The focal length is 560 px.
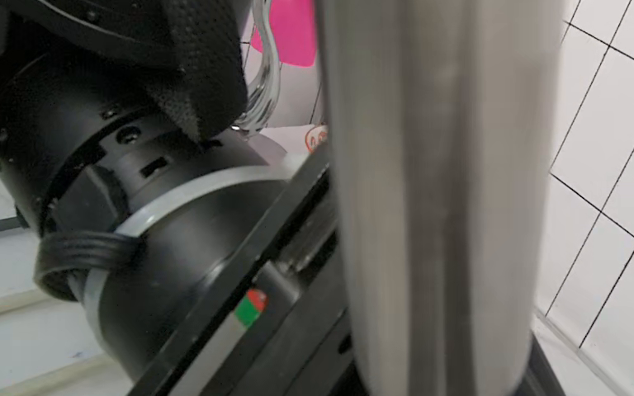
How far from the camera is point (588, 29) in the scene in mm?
575

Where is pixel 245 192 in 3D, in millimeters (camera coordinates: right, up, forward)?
(-16, 2, 145)

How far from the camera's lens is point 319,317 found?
4.50 inches

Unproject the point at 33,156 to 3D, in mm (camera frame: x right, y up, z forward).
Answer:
(-72, 12, 168)

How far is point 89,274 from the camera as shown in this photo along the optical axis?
0.505ft

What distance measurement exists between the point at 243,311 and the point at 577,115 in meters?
0.586

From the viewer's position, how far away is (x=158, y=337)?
13.9cm

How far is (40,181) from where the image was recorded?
165 mm

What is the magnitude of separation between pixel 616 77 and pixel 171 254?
568 mm

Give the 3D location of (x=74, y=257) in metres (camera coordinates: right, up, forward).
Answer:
(-0.053, -0.011, 0.146)

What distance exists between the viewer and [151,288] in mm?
141

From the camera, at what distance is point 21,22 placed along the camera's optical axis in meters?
0.168

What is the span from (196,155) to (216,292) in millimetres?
41

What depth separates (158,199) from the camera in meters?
0.147

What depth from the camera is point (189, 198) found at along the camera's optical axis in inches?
5.68
